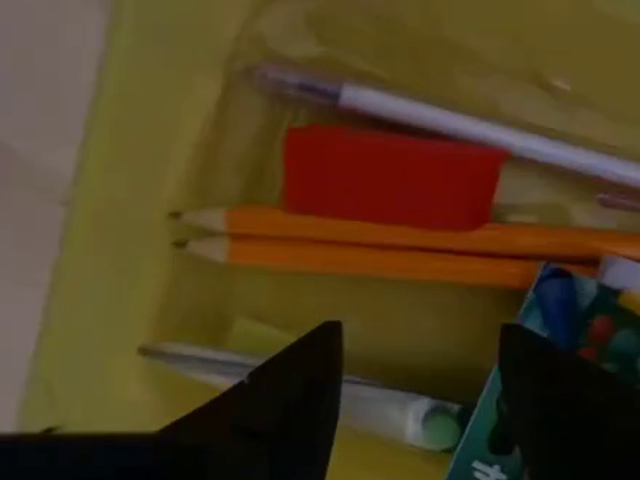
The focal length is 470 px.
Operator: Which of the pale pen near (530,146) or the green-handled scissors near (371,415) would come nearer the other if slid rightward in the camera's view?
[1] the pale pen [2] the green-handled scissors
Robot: 2
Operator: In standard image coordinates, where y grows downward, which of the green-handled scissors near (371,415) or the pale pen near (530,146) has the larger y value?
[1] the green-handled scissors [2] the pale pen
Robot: 1
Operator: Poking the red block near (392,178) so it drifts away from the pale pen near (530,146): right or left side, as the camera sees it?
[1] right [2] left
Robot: 1
